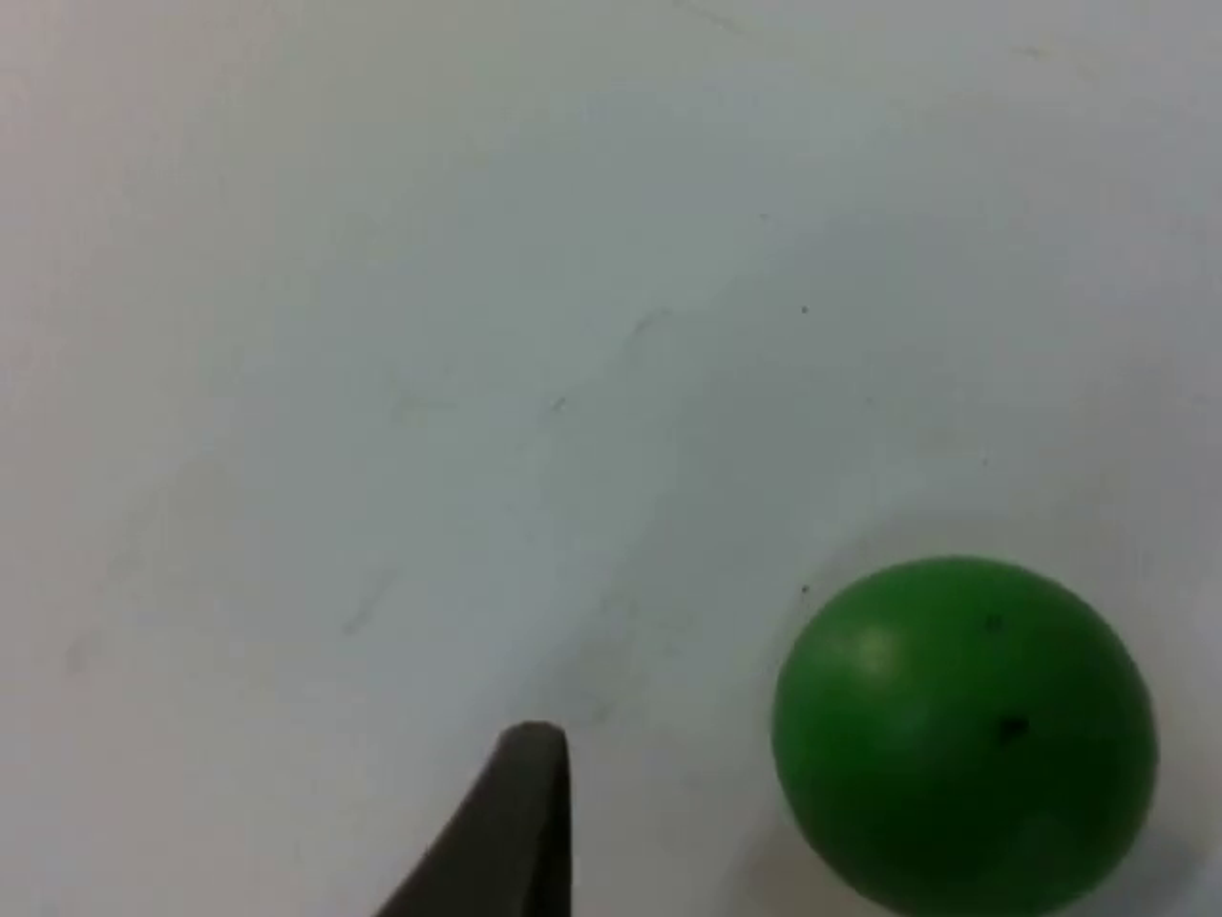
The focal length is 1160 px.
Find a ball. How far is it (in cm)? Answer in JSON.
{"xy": [967, 736], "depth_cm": 13.0}
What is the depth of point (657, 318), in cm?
18.7
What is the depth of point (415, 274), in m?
0.189
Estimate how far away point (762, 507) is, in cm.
17.4
